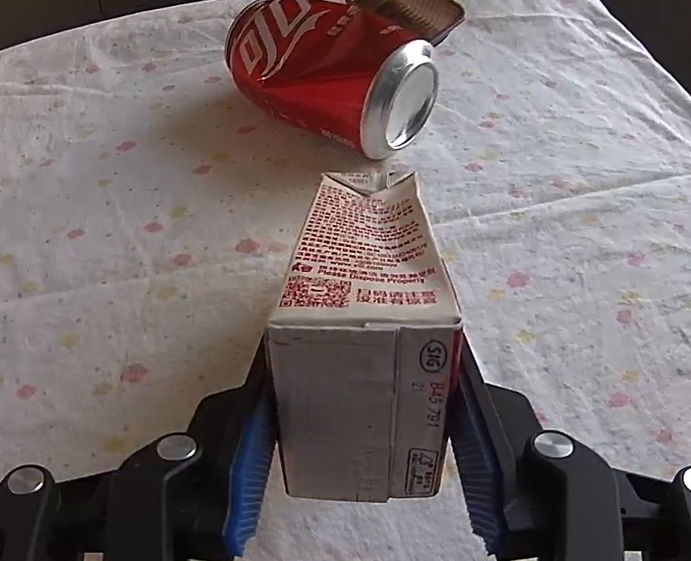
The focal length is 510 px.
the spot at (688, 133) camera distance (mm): 302
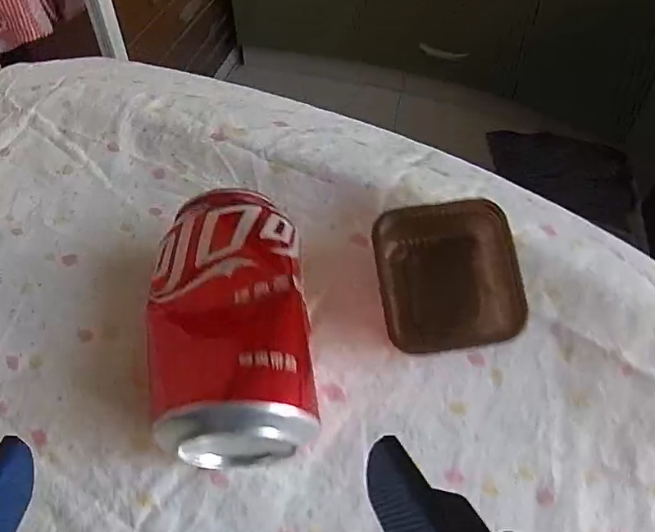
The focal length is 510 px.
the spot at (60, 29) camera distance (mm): 884
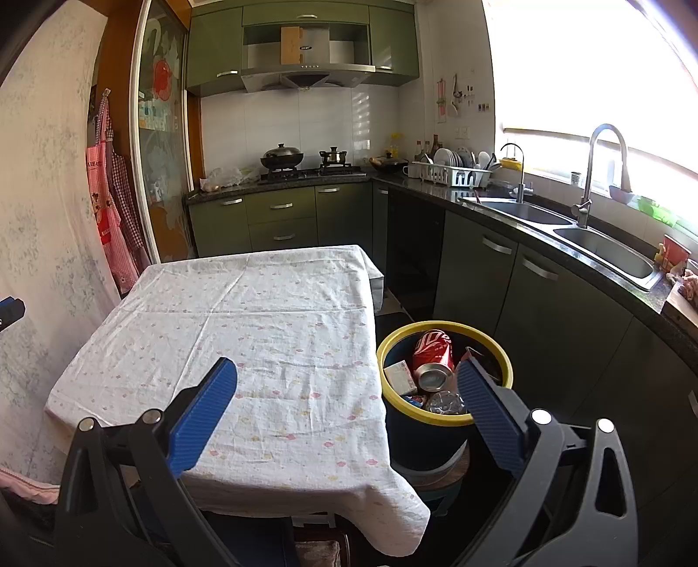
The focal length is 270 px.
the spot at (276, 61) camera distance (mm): 1466
